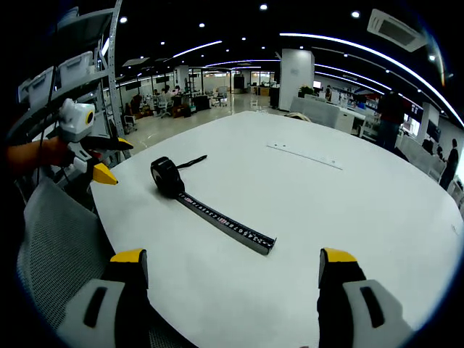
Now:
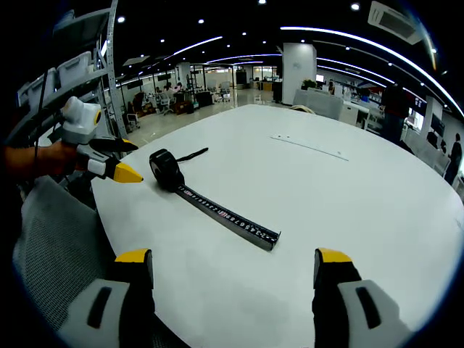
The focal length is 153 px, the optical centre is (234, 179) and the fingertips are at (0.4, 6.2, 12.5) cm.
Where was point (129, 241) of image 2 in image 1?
[130, 245]
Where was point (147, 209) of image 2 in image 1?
[147, 215]
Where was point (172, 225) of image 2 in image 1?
[172, 231]
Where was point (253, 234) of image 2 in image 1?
[250, 240]
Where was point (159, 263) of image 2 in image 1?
[158, 265]
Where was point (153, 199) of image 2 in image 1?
[153, 205]
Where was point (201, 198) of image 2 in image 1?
[201, 205]
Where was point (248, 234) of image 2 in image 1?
[246, 240]
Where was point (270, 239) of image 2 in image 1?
[266, 244]
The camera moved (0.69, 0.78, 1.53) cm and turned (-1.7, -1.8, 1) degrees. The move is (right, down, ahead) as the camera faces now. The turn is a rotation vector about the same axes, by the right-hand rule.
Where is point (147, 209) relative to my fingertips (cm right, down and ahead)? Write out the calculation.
Same point in image 1: (147, 215)
Lens distortion: too large to triangulate
Depth by eye ~ 28.2 cm
Right of the camera ~ -18.4 cm
Down from the camera ~ 6.5 cm
Offset = (right, down, depth) - fingertips = (-18.4, 6.5, 28.2) - (0.4, 6.2, 12.5) = (-18.8, 0.3, 15.7) cm
Between the fingers? no
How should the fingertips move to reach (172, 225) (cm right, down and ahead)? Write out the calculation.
Same point in image 1: (172, 231)
Lens distortion: small
With the camera's turn undone = (172, 231) rotated by (1.7, 1.8, -1) degrees = (179, 226)
Shift in x = 179 - 172 = 7 px, too small to triangulate
Depth by eye ~ 25.0 cm
Right of the camera ~ -11.2 cm
Down from the camera ~ 8.4 cm
Offset = (right, down, depth) - fingertips = (-11.2, 8.4, 25.0) - (0.4, 6.2, 12.5) = (-11.6, 2.2, 12.5) cm
Between the fingers? no
